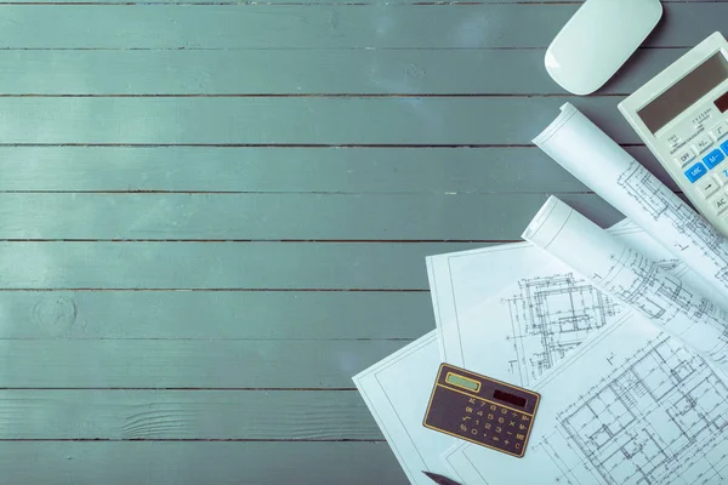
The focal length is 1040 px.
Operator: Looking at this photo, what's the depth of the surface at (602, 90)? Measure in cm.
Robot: 86.8 centimeters
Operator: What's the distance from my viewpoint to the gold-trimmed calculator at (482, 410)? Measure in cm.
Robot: 85.2 centimeters
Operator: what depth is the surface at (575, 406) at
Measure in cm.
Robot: 85.3 centimeters
